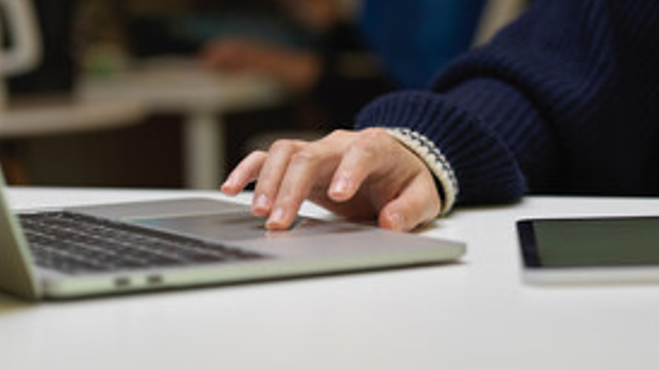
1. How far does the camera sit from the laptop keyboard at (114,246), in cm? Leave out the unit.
129.6
